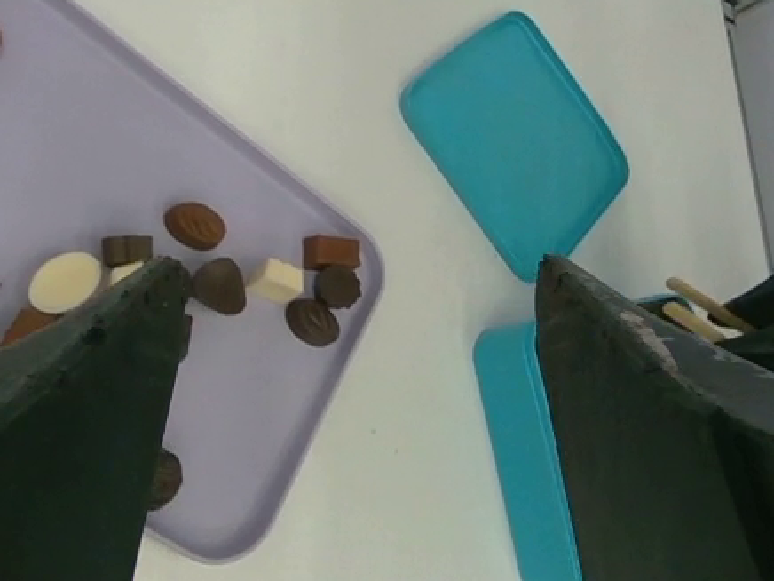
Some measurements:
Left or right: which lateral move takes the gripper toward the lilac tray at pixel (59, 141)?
left
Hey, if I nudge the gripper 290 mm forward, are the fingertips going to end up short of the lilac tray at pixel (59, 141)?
No.
